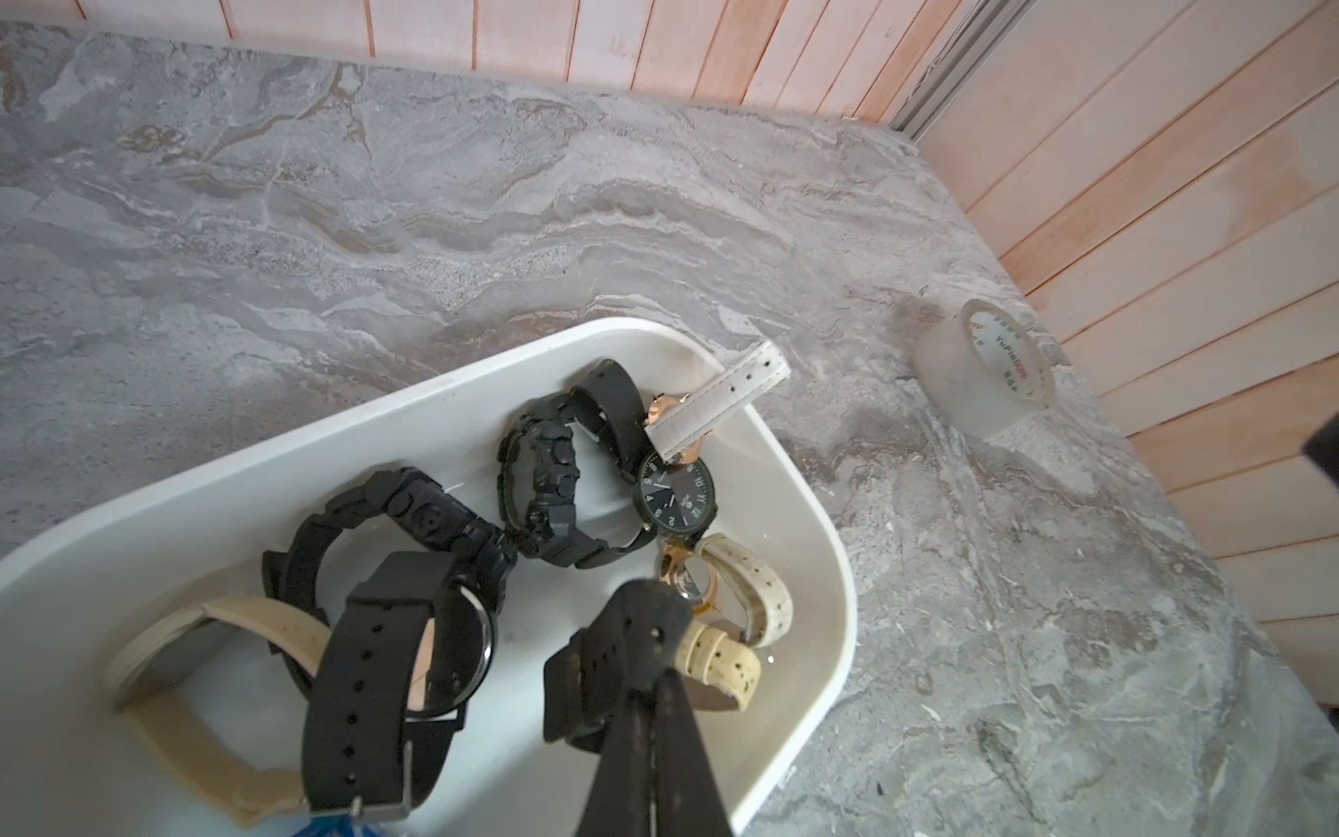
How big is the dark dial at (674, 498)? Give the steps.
Physical size ≈ 2.8 cm
Edge pixels: (670, 532), (679, 465)
Apparent size = √((679 - 670)² + (532 - 465)²) = 68 px
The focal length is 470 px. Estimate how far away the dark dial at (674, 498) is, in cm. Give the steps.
Depth = focal length × physical size / apparent size = 470 × 2.8 / 68 = 19.4 cm
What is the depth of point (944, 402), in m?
0.362
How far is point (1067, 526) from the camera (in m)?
0.371
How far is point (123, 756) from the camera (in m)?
0.135
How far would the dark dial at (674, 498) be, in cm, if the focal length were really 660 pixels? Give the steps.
Depth = focal length × physical size / apparent size = 660 × 2.8 / 68 = 27.2 cm
